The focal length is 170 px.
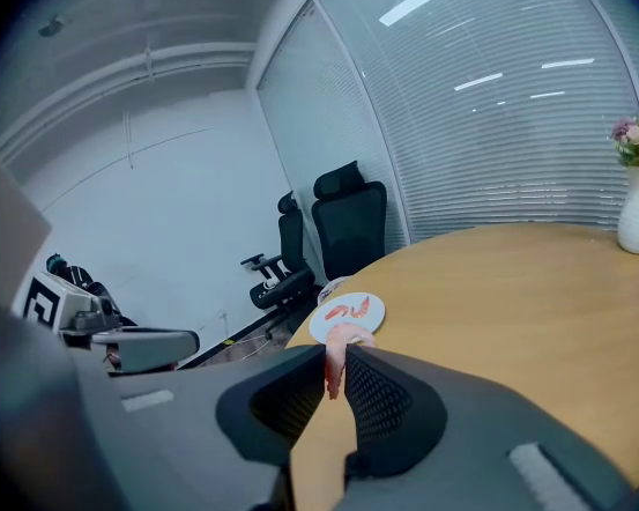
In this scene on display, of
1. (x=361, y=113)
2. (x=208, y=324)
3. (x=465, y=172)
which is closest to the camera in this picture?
(x=465, y=172)

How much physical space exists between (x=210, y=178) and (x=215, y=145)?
1.166 feet

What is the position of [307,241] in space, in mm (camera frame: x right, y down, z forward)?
(-120, -149, 1787)

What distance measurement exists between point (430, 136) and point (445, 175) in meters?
0.173

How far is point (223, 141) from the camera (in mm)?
1471

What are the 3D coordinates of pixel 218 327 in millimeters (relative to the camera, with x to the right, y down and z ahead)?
(-1027, 720, 1577)

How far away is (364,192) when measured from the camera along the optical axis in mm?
872

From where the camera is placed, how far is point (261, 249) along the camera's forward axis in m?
1.736

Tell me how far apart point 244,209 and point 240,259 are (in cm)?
48.6

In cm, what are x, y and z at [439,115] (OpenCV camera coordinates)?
(45.6, -55.9, 48.0)

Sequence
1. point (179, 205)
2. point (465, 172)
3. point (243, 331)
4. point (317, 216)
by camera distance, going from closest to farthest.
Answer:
point (465, 172) → point (317, 216) → point (179, 205) → point (243, 331)

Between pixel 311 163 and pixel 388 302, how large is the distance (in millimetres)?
1223

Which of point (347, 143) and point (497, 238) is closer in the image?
point (497, 238)

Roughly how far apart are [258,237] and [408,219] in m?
1.395

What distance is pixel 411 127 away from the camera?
597mm

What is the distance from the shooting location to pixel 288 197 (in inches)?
58.47

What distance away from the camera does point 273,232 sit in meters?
1.771

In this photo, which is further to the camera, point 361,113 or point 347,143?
point 347,143

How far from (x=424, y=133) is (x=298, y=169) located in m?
1.052

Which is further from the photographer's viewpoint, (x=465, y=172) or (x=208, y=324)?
(x=208, y=324)

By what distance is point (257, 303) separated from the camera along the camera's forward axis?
1366 mm

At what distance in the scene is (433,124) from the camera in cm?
51.7

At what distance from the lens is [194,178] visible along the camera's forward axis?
1405 mm
